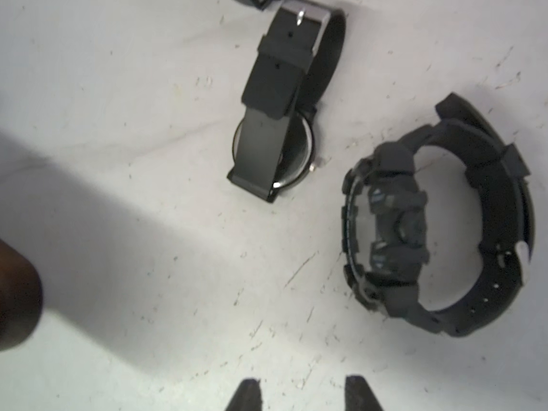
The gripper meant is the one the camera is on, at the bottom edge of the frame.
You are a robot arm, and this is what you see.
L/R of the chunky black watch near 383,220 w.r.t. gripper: Right
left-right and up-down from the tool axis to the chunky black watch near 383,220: 2.5 cm to the right; 4.1 cm up
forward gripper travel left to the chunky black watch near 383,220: 2.6 cm
